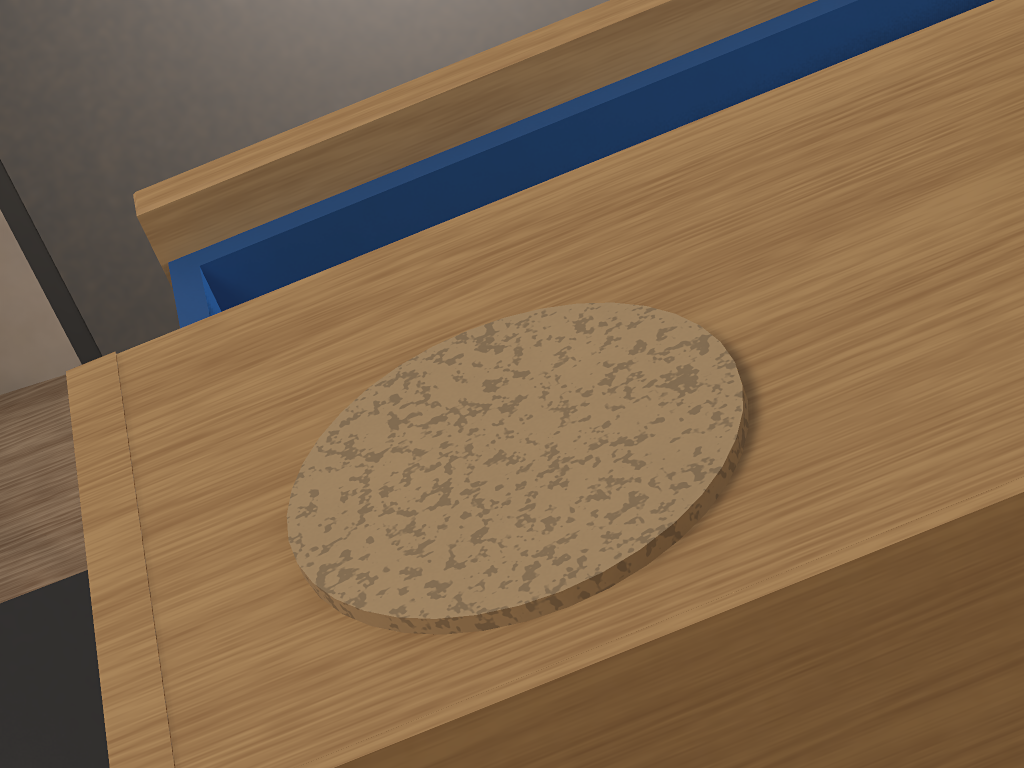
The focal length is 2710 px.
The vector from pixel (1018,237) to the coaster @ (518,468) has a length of 110 millimeters.
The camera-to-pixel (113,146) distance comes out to 983 millimeters.
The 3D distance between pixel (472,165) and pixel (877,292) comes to 186 millimeters.
